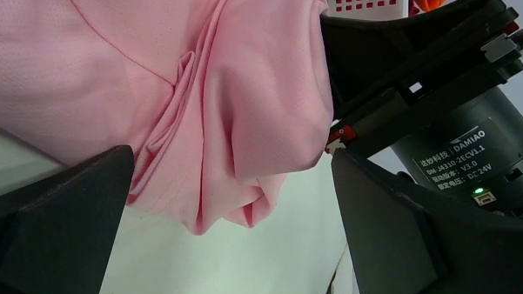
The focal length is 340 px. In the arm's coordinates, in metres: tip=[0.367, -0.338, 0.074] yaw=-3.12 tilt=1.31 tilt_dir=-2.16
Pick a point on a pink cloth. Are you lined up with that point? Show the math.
Pink cloth: pixel (123, 28)
Where the gripper would land if it went straight down: (190, 152)
Offset right in the picture ≈ -0.031 m
Offset up in the picture ≈ 0.052 m
Picture right, in the arm's axes = (cos(yaw), sin(yaw)) = (cos(-3.12), sin(-3.12)) = (-1.000, -0.022)
Picture up, in the arm's axes = (-sin(yaw), cos(yaw)) = (0.022, -1.000)
Move = offset right · picture right + offset up · picture up = -0.031 · (-1.000, -0.022) + 0.052 · (0.022, -1.000) = (0.032, -0.051) m
Goal = tip + move = (0.367, -0.338) + (0.032, -0.051) = (0.399, -0.389) m
Distance to move = √(0.032² + (-0.051)²) = 0.060 m
Lined up (within 0.02 m)? 0.060 ≥ 0.02, so no
